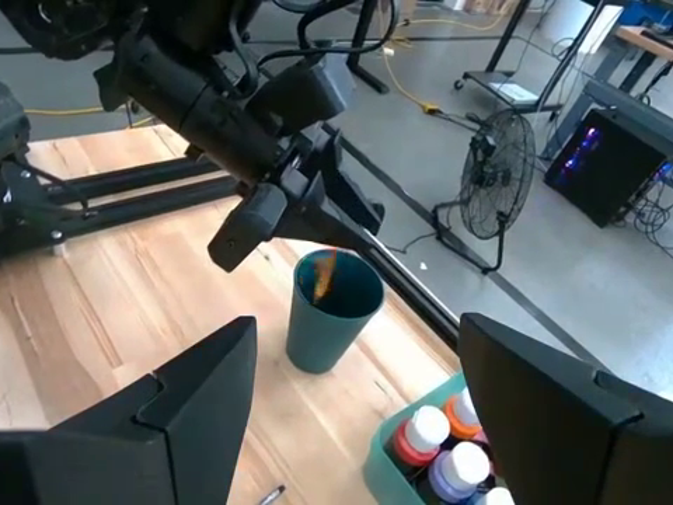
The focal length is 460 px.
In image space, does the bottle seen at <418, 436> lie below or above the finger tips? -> below
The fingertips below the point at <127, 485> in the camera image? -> no
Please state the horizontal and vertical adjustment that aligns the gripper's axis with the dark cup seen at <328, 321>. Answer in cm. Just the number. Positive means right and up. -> [-0.6, -12.7]
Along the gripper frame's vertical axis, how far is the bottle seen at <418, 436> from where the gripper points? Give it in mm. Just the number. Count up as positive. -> -180
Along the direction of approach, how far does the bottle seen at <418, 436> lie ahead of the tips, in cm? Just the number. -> 16.0
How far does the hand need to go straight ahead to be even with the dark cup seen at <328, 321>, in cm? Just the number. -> 23.2
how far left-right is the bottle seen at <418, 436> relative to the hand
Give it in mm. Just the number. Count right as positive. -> 57
